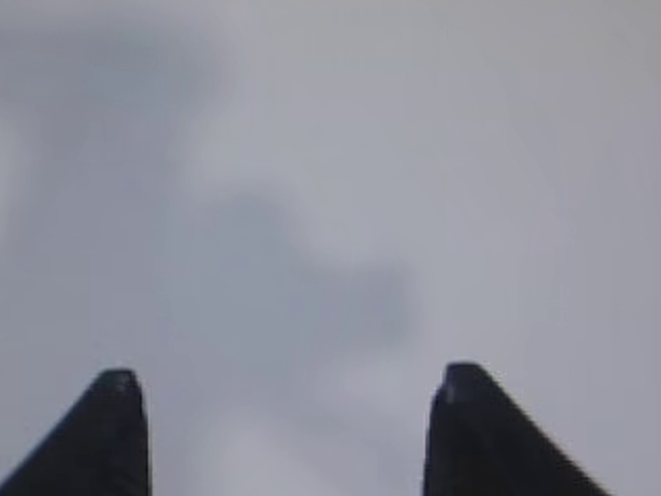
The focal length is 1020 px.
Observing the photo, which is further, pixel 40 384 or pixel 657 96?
pixel 657 96

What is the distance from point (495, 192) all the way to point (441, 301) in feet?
0.14

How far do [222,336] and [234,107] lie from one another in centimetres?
7.8

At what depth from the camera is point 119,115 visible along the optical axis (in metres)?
0.34

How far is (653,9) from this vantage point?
1.203 feet

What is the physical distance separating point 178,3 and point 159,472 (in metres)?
0.16

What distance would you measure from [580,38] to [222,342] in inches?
6.48

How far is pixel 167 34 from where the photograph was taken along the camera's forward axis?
0.35 metres

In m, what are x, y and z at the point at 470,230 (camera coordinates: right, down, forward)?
(0.046, -0.006, 0.341)

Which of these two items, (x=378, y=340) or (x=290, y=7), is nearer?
(x=378, y=340)

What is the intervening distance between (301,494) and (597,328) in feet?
0.36

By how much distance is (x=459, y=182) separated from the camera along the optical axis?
344mm

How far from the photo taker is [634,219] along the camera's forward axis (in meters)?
0.35

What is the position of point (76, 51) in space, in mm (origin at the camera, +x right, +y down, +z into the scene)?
(-87, -67, 344)

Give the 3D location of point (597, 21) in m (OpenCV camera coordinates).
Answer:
(0.095, -0.080, 0.363)

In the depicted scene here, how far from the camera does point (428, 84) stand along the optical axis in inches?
13.87

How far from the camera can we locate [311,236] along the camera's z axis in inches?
13.21

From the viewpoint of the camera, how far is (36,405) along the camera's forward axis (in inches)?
12.43

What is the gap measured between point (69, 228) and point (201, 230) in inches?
1.67

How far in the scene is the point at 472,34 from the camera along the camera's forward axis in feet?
1.18
